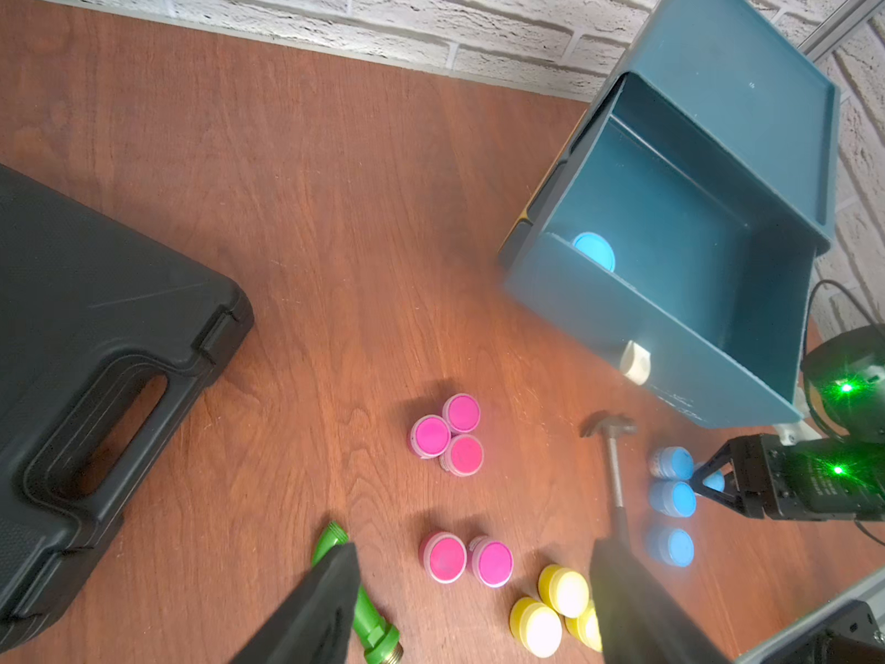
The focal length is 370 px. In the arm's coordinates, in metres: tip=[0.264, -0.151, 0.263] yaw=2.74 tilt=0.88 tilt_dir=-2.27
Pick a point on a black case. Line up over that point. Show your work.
Black case: pixel (86, 310)
Where the gripper would land: (379, 510)
Error right in the image ≈ -0.201 m
Error up in the image ≈ 0.116 m
Image right, in the arm's axes = (cos(yaw), sin(yaw)) = (cos(2.74), sin(2.74)) = (-0.920, 0.391)
Image up, in the arm's axes = (-sin(yaw), cos(yaw)) = (-0.391, -0.920)
Move = error right × image right + error up × image up = -0.201 × (-0.920, 0.391) + 0.116 × (-0.391, -0.920) = (0.140, -0.185) m
Goal = tip + move = (0.264, -0.151) + (0.140, -0.185) = (0.404, -0.336) m
Length of the move = √(0.140² + (-0.185)²) = 0.232 m
Already lined up (within 0.02 m)? 0.232 ≥ 0.02, so no
